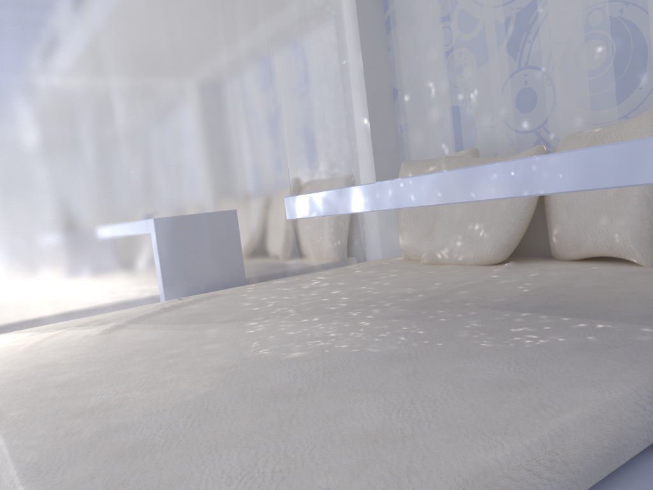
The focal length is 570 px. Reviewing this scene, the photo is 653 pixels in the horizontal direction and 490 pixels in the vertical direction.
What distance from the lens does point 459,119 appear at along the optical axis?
2.85m

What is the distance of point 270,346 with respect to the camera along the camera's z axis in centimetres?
128

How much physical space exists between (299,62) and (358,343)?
209cm

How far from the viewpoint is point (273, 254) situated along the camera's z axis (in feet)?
9.29

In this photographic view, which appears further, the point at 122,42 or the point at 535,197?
the point at 122,42

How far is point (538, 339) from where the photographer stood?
111 cm

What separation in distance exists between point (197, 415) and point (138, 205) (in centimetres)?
174

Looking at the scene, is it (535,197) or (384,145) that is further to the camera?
(384,145)

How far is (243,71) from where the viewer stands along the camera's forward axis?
2.75m

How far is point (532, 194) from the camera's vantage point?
0.94 m

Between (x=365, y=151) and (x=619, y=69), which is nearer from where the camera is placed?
(x=619, y=69)

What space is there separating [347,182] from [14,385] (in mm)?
2128

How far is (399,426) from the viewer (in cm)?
76

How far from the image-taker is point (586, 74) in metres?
2.29

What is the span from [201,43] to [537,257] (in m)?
1.77

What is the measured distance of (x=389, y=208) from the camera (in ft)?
4.06

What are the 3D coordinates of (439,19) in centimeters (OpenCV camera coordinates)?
(57, -114, 287)

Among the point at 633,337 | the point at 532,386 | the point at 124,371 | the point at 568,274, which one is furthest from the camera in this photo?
the point at 568,274

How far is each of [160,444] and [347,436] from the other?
0.27 m

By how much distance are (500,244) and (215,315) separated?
109cm

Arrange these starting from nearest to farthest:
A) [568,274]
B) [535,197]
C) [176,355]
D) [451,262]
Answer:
1. [176,355]
2. [568,274]
3. [535,197]
4. [451,262]

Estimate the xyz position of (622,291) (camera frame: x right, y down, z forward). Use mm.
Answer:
(755, 118, 1441)

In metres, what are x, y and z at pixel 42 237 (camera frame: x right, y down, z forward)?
(-1.11, -0.03, 2.22)
